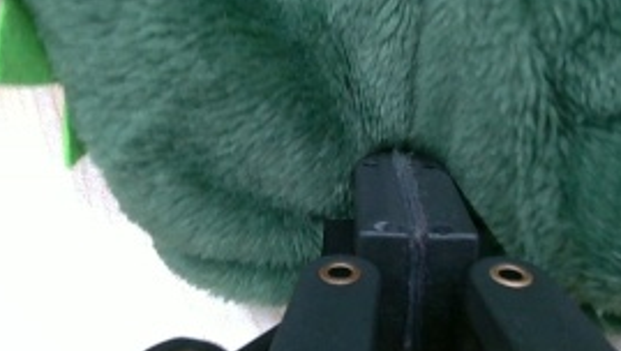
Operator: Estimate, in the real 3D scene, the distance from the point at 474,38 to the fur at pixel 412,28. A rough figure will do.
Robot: 1 cm
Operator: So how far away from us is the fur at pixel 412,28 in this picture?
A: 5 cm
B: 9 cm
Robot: B
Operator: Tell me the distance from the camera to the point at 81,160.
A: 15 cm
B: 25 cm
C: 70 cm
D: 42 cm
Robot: A
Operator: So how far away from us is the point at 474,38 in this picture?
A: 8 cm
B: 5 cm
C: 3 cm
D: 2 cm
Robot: A
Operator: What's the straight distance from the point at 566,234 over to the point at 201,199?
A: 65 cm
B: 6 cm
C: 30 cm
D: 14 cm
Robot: B
